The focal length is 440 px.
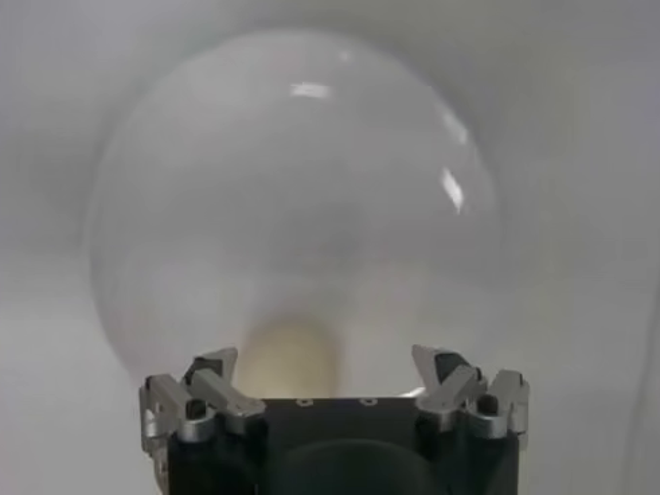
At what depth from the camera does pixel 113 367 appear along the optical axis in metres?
0.32

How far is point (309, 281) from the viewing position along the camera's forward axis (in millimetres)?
350

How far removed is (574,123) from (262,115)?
279mm

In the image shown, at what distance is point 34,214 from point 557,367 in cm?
45.8

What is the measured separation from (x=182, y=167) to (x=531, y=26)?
0.32 metres

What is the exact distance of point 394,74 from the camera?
0.34m

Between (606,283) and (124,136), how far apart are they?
1.430 ft

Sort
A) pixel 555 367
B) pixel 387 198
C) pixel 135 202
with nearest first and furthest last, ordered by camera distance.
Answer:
pixel 135 202 → pixel 387 198 → pixel 555 367

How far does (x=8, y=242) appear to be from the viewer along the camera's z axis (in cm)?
29.7

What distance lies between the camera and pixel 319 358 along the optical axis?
35.6 cm

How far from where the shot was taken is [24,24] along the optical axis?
29.2cm

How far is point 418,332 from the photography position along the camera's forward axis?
14.69 inches

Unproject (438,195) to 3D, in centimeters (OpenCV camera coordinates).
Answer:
(8.8, -4.2, 36.5)

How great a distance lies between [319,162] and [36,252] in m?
0.21

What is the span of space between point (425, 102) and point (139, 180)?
22.2 cm

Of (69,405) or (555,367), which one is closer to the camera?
(69,405)

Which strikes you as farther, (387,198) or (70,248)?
(387,198)

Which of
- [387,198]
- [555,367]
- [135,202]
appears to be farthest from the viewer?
[555,367]

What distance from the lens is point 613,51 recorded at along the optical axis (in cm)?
41.1

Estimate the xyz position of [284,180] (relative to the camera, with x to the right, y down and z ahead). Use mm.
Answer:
(-35, -51, 338)

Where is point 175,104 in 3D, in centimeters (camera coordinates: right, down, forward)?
(-10.8, -10.0, 30.5)

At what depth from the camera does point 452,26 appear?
371mm
